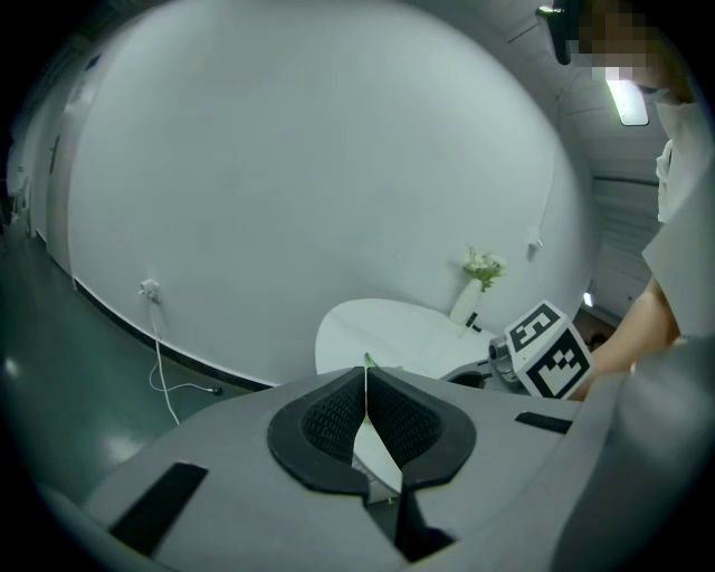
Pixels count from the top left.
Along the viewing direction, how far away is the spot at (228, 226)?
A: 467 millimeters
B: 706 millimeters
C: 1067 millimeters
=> A
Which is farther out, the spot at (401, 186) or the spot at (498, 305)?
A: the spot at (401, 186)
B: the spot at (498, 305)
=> B
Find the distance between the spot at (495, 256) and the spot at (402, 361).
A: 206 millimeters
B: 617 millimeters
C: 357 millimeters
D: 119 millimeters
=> B
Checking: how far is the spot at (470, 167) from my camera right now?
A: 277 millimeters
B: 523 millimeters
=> B
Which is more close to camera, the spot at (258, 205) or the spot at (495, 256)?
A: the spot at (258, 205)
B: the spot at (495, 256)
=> A
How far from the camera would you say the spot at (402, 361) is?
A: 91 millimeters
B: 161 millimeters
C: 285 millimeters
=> C
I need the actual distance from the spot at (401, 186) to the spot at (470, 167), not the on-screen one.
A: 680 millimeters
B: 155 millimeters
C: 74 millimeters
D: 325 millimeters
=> D
